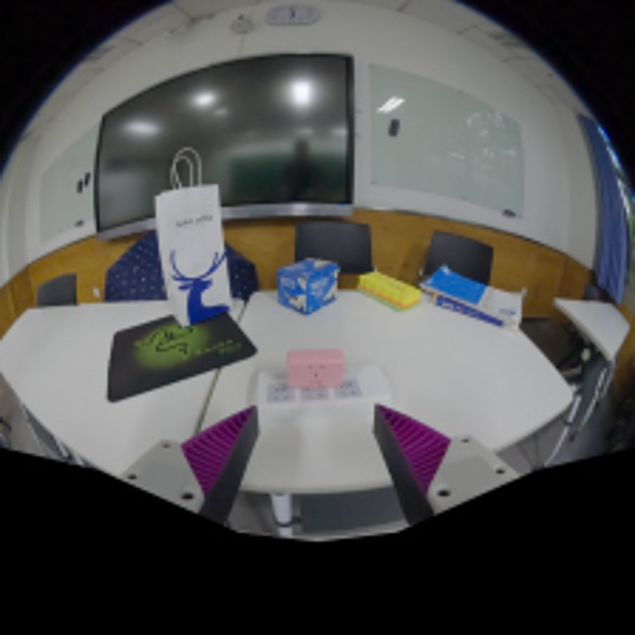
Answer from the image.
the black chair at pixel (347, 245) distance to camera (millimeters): 1332
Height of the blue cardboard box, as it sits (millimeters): 92
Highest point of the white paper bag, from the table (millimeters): 277
